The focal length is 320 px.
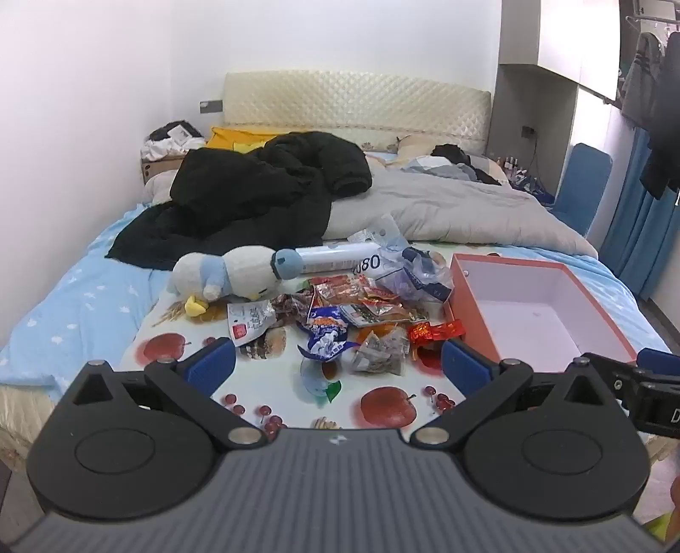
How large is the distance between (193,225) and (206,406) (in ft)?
2.673

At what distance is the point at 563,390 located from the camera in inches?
2.66

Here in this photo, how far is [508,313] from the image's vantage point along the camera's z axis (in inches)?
25.45

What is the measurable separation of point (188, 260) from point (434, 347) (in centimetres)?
49.5

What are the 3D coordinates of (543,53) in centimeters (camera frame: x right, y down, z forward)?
(116.1, -121.7, 121.6)

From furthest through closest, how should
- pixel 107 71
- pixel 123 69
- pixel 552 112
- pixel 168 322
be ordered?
pixel 552 112 > pixel 123 69 > pixel 107 71 > pixel 168 322

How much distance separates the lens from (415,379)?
49.6 centimetres

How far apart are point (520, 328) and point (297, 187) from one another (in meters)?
0.681

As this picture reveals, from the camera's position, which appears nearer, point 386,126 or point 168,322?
point 168,322

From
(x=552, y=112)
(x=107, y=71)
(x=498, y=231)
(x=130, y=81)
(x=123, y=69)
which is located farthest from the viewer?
(x=552, y=112)

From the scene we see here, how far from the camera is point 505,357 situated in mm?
529

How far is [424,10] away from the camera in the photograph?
60.60 inches

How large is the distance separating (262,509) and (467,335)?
0.521 metres

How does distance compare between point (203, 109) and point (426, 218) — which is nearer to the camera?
point (426, 218)

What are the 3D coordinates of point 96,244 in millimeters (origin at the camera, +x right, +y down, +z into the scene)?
(-784, -73, 805)

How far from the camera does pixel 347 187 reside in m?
0.903

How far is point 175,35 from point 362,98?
56.39 inches

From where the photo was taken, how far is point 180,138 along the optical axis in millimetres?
1736

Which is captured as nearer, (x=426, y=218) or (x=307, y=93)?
(x=426, y=218)

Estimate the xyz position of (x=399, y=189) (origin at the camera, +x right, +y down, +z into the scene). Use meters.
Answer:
(0.199, -0.260, 1.032)

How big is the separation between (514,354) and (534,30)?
1848 millimetres

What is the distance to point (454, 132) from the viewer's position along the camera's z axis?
1.906 meters

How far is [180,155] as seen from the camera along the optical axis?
1.673 m
